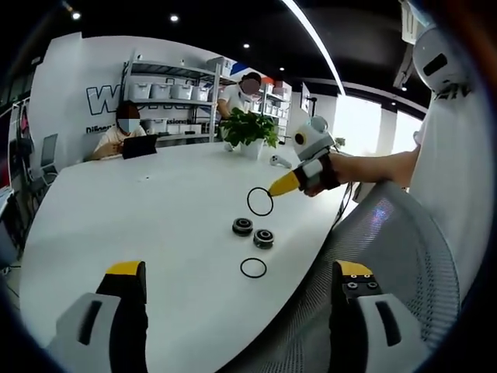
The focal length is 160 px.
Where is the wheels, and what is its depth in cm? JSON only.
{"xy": [241, 225], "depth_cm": 33.0}
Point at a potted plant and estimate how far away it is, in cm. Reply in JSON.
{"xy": [248, 132], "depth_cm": 92.1}
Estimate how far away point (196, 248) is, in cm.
27.7
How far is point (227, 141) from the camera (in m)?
0.988
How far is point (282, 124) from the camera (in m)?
4.606
